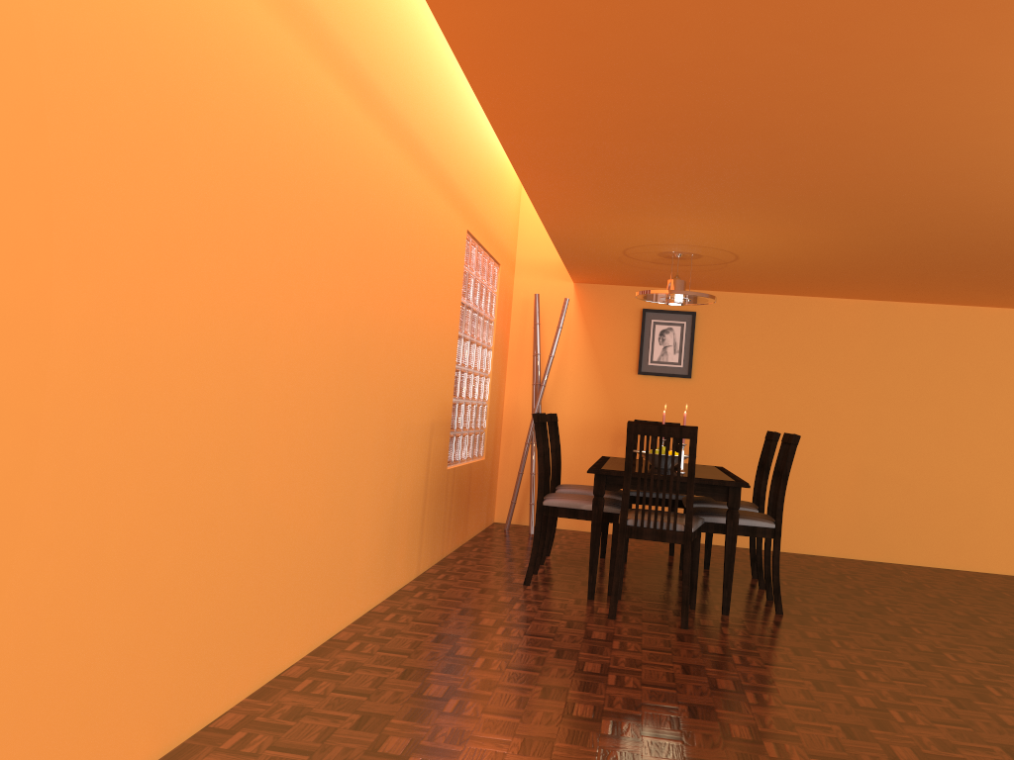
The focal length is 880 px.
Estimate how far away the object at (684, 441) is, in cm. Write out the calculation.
Opposite edges: (686, 403), (684, 474)
Actual size ≈ 33.3 cm
Apparent size = sqrt((686 - 684)^2 + (474 - 403)^2) = 71 px
Depth = focal length * actual size / apparent size = 880 * 33.3 / 71 = 412.7 cm
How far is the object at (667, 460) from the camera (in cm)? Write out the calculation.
Opposite edges: (633, 455), (695, 463)
Actual size ≈ 30.8 cm
Apparent size = sqrt((695 - 633)^2 + (463 - 455)^2) = 63 px
Depth = focal length * actual size / apparent size = 880 * 30.8 / 63 = 430.2 cm
